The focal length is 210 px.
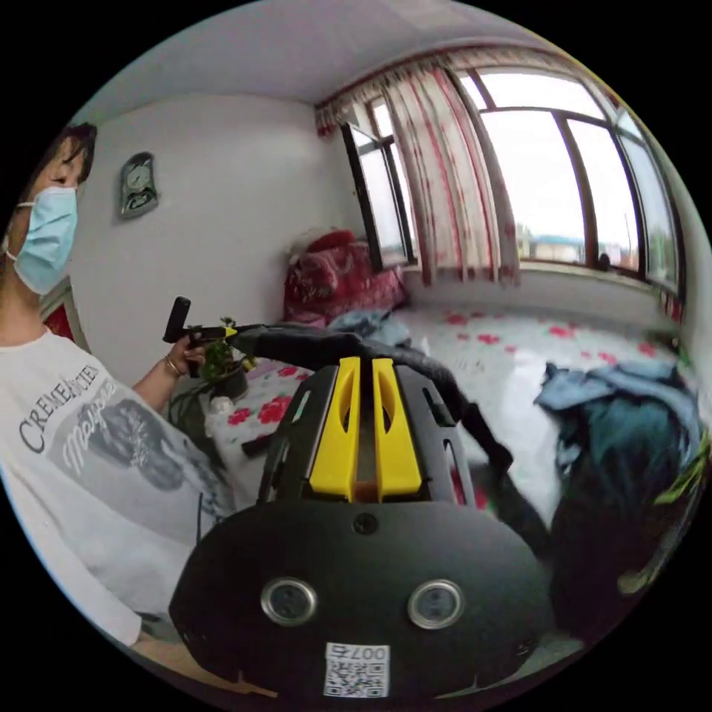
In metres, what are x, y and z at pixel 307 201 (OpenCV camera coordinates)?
(-0.507, -1.755, 1.859)

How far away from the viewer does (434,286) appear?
2.145 meters

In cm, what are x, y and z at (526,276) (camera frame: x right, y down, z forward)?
(164.3, -80.3, 146.1)

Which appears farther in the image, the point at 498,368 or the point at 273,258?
the point at 273,258

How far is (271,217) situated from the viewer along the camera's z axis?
168.6 centimetres

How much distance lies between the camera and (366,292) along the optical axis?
1938mm

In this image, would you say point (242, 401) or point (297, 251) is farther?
point (297, 251)

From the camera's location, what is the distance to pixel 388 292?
216.7cm

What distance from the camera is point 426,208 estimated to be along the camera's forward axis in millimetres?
1748

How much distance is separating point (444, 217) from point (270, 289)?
190.7 centimetres

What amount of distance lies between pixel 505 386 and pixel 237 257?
223.8 cm

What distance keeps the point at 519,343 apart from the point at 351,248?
166.4cm

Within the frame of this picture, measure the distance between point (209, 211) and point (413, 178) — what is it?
2032mm

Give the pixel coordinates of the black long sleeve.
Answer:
(311,343)

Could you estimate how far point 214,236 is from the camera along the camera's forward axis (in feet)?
4.589

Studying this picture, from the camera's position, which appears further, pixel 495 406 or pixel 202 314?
pixel 202 314

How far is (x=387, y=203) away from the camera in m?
2.058

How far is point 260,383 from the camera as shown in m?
1.439
